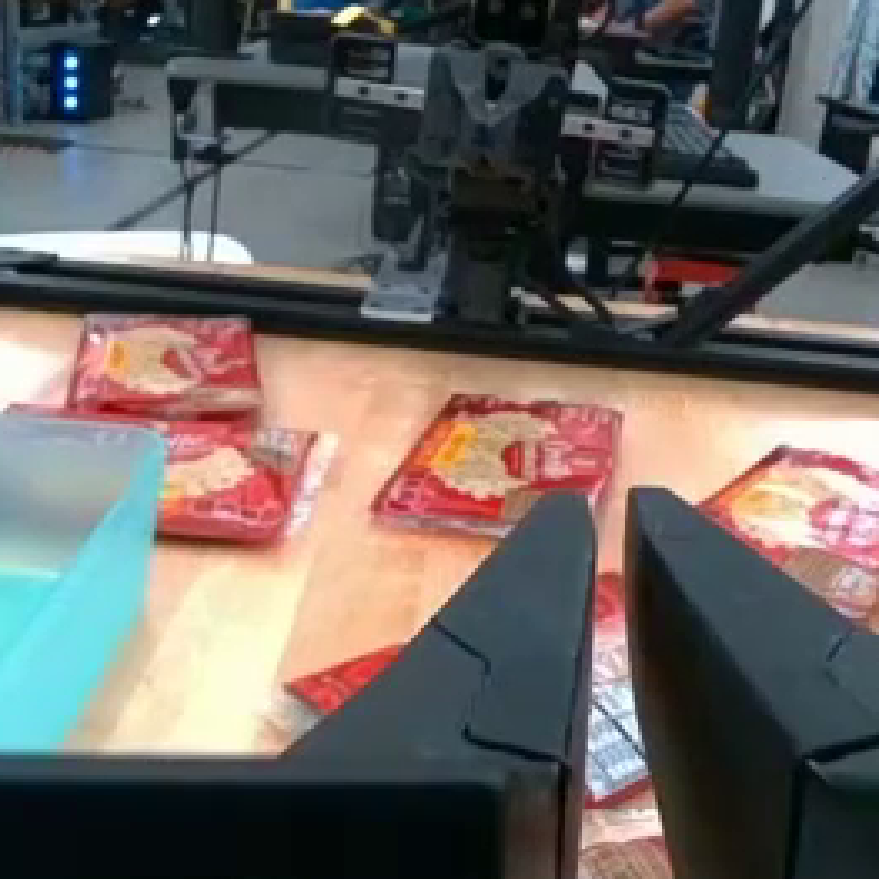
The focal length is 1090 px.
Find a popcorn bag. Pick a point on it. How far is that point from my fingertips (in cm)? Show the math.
Where the fingertips would meet: pixel (613, 555), depth ≈ 11.0 cm
Popcorn bag: pixel (509, 452), depth ≈ 57.6 cm
Forward = object depth − fingertip depth = 57.6 − 11.0 = 46.6 cm
Right of the fingertips ≈ -1.2 cm
Down from the fingertips ≈ 2.7 cm
Straight-line distance = √(forward² + right² + down²) = √(46.6² + (-1.2)² + 2.7²) = 46.7 cm
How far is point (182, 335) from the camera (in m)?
0.69
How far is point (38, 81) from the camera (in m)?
5.20
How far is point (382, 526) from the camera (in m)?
0.51
